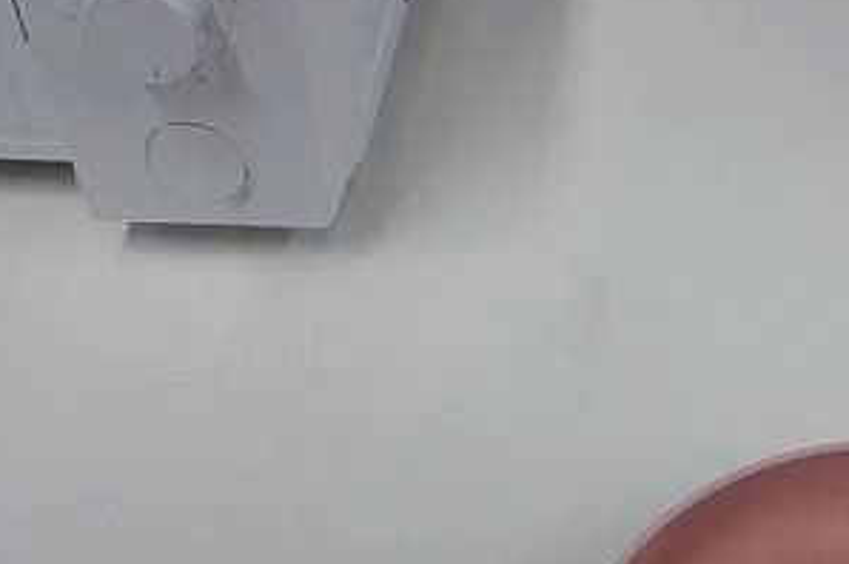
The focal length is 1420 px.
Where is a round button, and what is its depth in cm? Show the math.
Pixel: (198, 163)
Edges: (146, 165), (246, 165)
Apparent size = 246 - 146 = 100 px
Physical size: about 3.5 cm
Depth = focal length * physical size / apparent size = 1420 * 3.5 / 100 = 49.7 cm
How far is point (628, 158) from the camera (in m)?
0.572
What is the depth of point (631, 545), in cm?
39.7
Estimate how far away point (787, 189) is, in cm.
55.6
